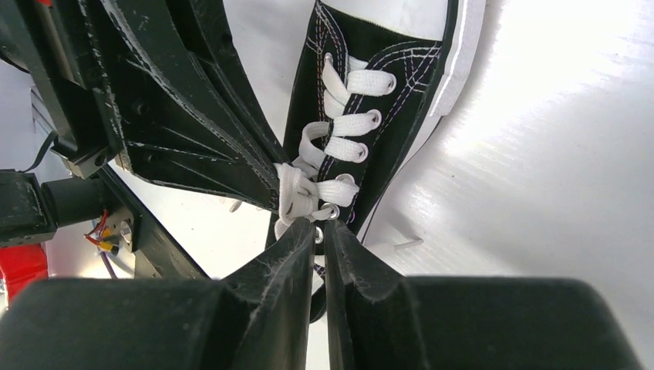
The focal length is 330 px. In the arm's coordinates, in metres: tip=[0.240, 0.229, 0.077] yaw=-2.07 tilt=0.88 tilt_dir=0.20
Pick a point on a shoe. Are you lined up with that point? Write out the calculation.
Shoe: pixel (389, 50)
Where the gripper would land if lowered straight down: (360, 206)
Error right in the image ≈ 0.019 m
Error up in the image ≈ 0.074 m
Image right, in the arm's axes = (cos(yaw), sin(yaw)) = (cos(-2.07), sin(-2.07)) = (-0.479, -0.878)
Image up, in the arm's axes = (-sin(yaw), cos(yaw)) = (0.878, -0.479)
Move = error right * image right + error up * image up = 0.019 * (-0.479, -0.878) + 0.074 * (0.878, -0.479) = (0.056, -0.052) m
New position = tip + move = (0.240, 0.229) + (0.056, -0.052) = (0.296, 0.177) m
Length of the move = sqrt(0.056^2 + (-0.052)^2) = 0.076 m
Lined up (within 0.02 m)? 0.076 >= 0.02, so no
